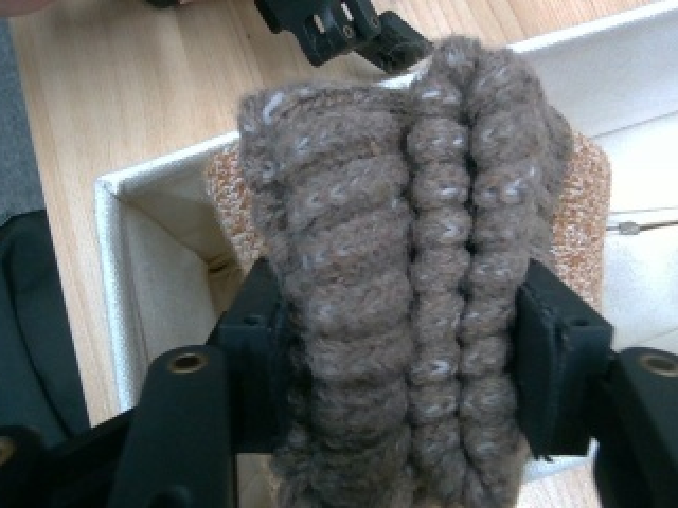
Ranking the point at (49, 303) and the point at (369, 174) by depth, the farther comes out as the point at (49, 303).
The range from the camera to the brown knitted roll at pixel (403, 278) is 80 mm.
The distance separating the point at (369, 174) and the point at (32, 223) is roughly 350 mm.
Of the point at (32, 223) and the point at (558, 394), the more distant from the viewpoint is the point at (32, 223).
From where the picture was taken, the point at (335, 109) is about 81 mm away.
